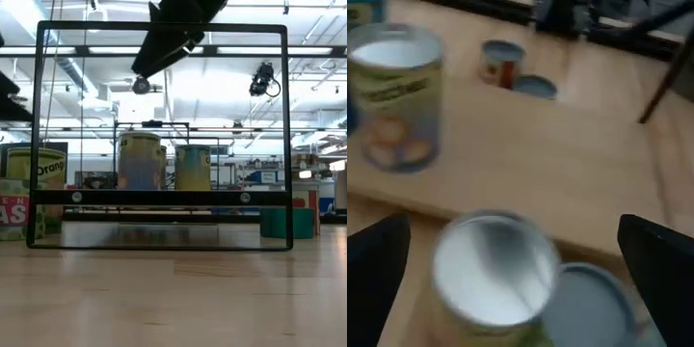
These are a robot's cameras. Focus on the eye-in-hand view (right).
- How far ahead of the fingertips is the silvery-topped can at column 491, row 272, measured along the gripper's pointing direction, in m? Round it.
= 0.04
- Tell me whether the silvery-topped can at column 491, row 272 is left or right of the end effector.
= left
